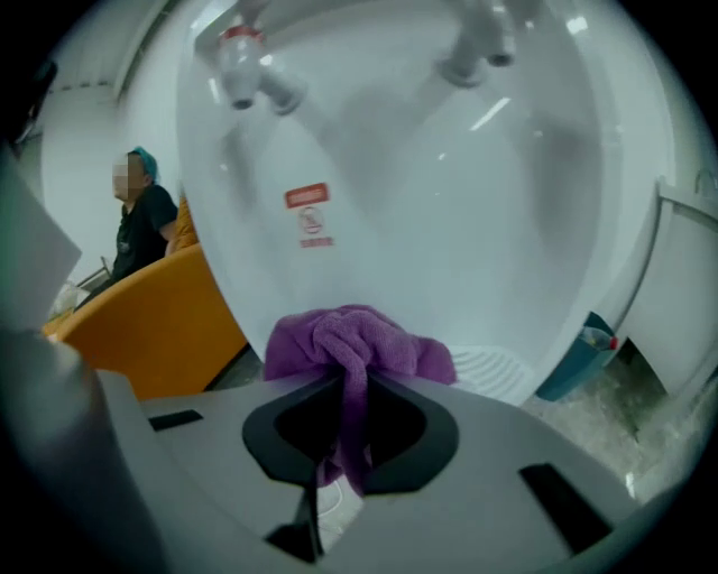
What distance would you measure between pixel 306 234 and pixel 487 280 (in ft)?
0.46

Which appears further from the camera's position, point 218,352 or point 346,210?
point 218,352

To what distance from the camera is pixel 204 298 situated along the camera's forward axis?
403 mm

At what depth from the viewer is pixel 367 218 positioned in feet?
0.36

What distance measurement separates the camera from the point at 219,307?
1.465 feet

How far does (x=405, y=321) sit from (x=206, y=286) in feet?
1.89

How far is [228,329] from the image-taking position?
47.5 cm

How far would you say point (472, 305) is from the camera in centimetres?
11.6

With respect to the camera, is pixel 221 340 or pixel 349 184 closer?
pixel 349 184

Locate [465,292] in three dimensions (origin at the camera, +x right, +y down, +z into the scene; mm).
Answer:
(76, 5, 113)

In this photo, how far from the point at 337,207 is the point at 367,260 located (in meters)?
0.04

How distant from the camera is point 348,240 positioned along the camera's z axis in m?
0.12

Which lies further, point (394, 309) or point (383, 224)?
point (394, 309)

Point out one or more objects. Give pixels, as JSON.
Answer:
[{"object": "water dispenser", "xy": [449, 224]}, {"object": "purple cloth", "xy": [359, 341]}]

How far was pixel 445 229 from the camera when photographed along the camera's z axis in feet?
0.33

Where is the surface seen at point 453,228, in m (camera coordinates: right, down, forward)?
(0.060, -0.037, 0.098)

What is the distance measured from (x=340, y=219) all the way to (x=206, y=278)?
54.0 centimetres

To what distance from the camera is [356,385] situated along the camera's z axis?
87mm
